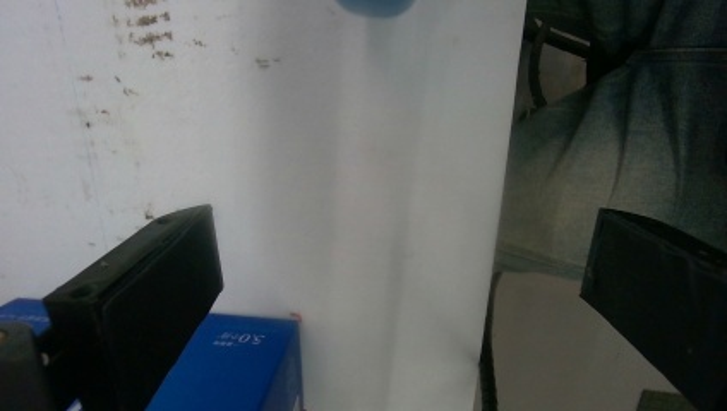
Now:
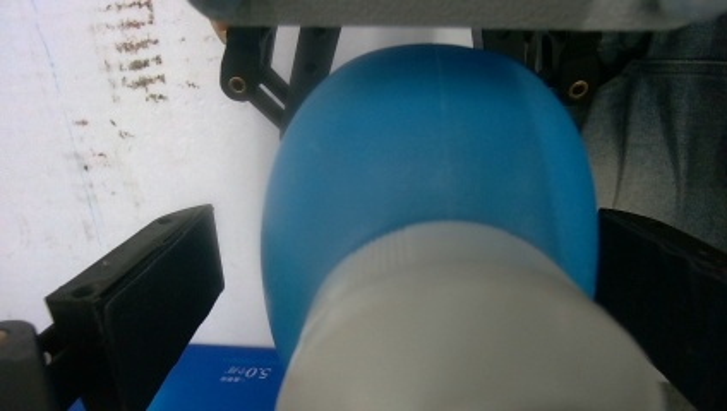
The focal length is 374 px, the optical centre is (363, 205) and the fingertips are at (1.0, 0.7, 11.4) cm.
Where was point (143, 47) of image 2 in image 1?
[151, 2]
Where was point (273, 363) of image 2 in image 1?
[267, 331]
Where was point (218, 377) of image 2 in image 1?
[211, 341]
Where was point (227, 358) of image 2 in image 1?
[221, 324]
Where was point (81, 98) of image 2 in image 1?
[87, 53]
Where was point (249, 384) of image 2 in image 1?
[242, 349]
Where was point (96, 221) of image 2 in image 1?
[95, 181]
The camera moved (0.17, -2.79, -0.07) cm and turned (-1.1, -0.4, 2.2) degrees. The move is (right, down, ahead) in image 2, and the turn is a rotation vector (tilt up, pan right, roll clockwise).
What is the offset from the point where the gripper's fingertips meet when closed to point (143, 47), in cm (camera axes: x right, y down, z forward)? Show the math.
In image 1: (151, 2)
Lens distortion: small
Without the rotation = (151, 2) rotated by (1.1, 0.4, -2.2) degrees = (144, 2)
Disparity in y = 2 - 47 = -45 px
Pixels from centre = 2 - 205 = -203 px
Depth = (focal length * move down - pixels from centre * move ahead) / disparity = (374 * (-2.79) - (-203) * (-0.07)) / (-45) = (-1043.46 - 14.21) / (-45) = -1057.67 / (-45) = 23.5 cm
Right of the camera ≈ -14.0 cm
Down from the camera ≈ -10.1 cm
Offset = (right, down, depth) - fingertips = (-14.0, -10.1, 23.5) - (1.0, 0.7, 11.4) = (-15.0, -10.8, 12.1) cm
Between the fingers? no
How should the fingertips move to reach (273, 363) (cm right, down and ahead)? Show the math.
In image 1: (267, 331)
Lens distortion: small
Without the rotation = (267, 331) rotated by (1.1, 0.4, -2.2) degrees = (275, 326)
Disparity in y = 326 - 363 = -37 px
Pixels from centre = 326 - 205 = 121 px
Depth = (focal length * move down - pixels from centre * move ahead) / disparity = (374 * (-2.79) - 121 * (-0.07)) / (-37) = (-1043.46 - (-8.47)) / (-37) = -1034.99 / (-37) = 28.0 cm
Right of the camera ≈ -6.8 cm
Down from the camera ≈ 12.0 cm
Offset = (right, down, depth) - fingertips = (-6.8, 12.0, 28.0) - (1.0, 0.7, 11.4) = (-7.8, 11.3, 16.6) cm
Between the fingers? no
